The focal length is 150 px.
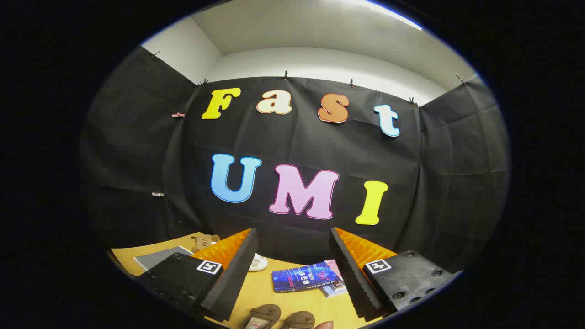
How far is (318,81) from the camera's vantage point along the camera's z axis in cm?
86.4

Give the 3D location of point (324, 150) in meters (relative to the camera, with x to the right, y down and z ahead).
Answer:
(0.150, -0.123, 0.795)

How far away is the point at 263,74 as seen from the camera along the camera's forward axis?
979mm

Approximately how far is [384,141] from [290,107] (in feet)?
2.03

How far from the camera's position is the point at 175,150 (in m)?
0.92

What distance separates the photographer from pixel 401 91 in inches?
32.13

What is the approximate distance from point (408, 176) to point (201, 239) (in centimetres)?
130.0

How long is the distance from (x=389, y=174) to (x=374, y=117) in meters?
0.42

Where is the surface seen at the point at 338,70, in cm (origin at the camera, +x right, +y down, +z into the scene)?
(33.0, -90.8, 89.4)

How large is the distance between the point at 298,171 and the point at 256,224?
0.41 meters

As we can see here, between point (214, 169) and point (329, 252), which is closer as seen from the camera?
point (329, 252)

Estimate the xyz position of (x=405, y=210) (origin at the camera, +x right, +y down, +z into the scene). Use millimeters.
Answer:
(661, 284, 711)

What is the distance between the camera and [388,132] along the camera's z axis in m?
0.77

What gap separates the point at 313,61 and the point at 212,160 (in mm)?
1202

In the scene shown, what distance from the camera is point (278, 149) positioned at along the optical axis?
822 millimetres

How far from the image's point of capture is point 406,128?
76.3cm

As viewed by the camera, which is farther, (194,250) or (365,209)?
(365,209)

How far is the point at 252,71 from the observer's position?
1.00m

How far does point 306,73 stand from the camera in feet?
3.02

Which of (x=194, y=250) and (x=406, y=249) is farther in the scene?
(x=406, y=249)

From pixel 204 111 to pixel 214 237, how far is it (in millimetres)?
1060
